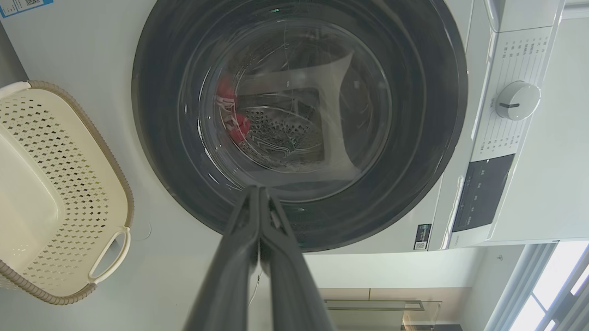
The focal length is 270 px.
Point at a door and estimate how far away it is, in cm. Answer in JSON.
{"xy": [165, 138], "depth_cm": 38.1}
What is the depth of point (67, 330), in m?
0.463
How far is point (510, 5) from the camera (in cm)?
27.2
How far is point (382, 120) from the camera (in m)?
0.373
